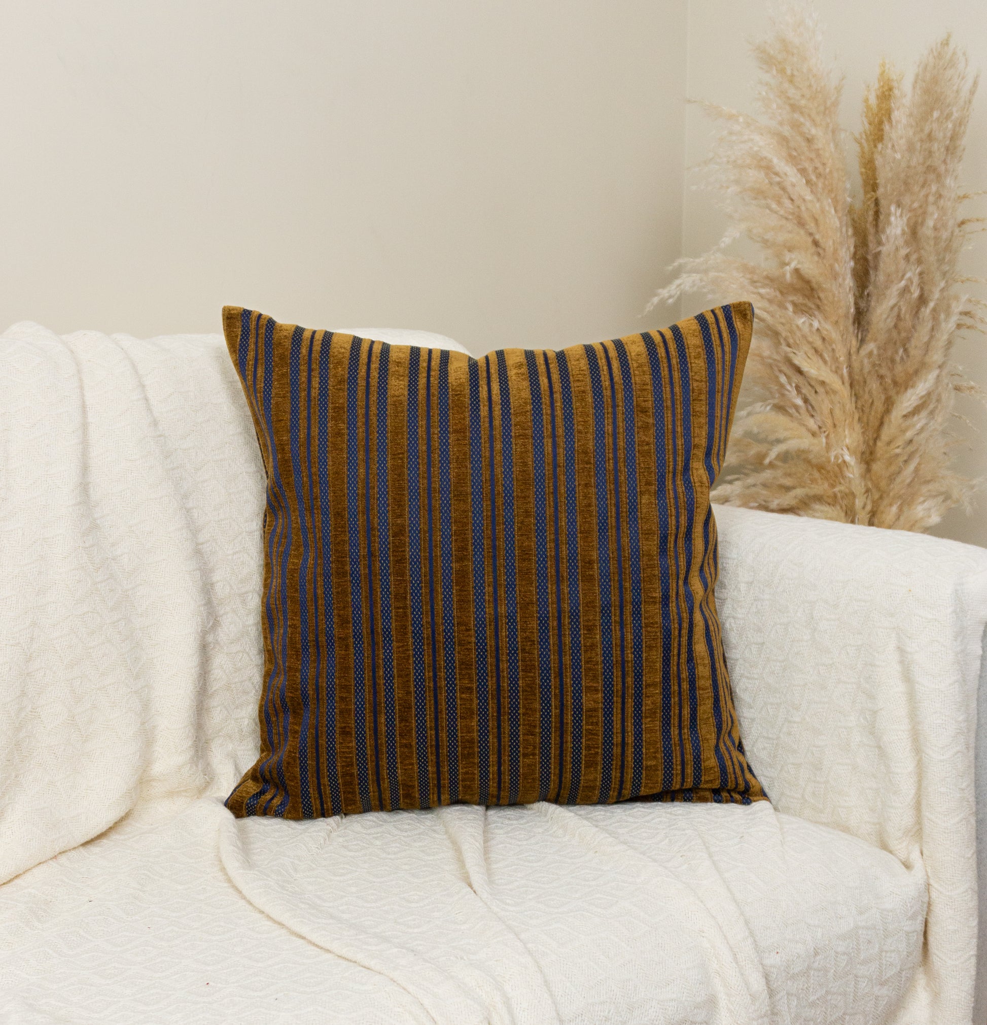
1. Is the striped throw pillow at <489, 569> more than 0.3 m in width?
yes
